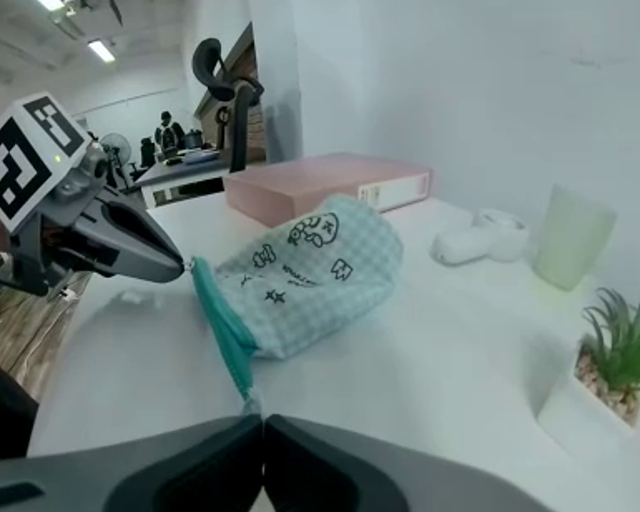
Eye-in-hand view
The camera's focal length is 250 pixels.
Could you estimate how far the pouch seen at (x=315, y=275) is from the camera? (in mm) Around 225 mm.
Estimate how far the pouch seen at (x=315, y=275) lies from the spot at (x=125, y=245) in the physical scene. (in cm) roughly 16.5 cm
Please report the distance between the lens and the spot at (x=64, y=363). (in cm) It's 13.5 cm away.
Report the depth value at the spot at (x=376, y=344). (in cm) Looks like 18.0 cm.
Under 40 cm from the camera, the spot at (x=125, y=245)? yes
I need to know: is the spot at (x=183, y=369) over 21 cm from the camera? no
